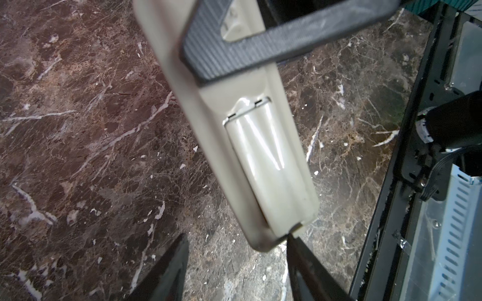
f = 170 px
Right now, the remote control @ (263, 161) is 1.9 in from the gripper tips.
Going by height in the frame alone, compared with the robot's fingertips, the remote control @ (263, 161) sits higher.
